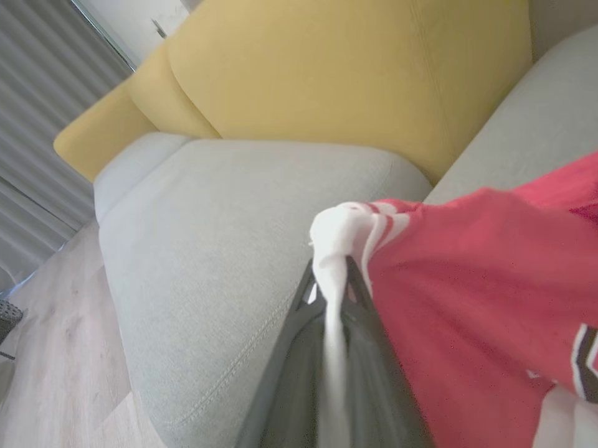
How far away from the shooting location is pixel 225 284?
1.469 ft

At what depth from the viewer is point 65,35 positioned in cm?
262.1

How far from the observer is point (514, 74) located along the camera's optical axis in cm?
48.8

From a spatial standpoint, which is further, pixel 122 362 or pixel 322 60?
pixel 122 362

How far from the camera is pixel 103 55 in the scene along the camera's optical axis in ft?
9.12

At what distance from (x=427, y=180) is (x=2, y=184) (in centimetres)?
340.9

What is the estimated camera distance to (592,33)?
1.241 feet

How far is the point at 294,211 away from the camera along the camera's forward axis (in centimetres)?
47.8

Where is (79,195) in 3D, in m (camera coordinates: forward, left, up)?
(2.936, 1.991, 0.262)

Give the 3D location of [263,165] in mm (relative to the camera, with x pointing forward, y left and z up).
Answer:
(668, 75, 126)

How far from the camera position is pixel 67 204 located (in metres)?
2.91

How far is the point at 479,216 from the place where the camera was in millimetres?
106

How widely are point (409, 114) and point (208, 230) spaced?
1.314 ft

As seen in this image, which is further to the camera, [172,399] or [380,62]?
[380,62]

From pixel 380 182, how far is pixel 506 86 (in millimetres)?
276

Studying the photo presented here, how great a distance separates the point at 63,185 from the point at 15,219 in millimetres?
469

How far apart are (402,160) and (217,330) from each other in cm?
38.4

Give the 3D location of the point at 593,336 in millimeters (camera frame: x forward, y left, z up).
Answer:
(110, -123, -47)

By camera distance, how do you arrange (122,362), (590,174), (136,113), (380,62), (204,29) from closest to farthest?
(590,174) → (380,62) → (204,29) → (122,362) → (136,113)

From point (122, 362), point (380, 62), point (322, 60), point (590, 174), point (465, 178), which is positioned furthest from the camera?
point (122, 362)

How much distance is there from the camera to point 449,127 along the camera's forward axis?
462 mm

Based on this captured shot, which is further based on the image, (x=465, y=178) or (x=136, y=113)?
(x=136, y=113)

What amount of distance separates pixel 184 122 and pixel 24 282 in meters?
2.49
